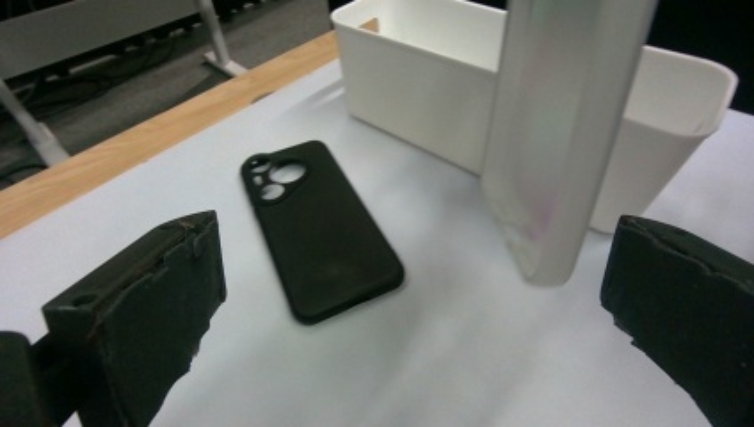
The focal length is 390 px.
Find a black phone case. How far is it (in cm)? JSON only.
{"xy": [338, 267], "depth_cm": 25.5}
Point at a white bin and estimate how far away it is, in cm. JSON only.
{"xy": [420, 64], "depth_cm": 28.2}
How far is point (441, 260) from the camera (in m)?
0.268
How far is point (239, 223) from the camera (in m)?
0.295
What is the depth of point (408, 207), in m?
0.302
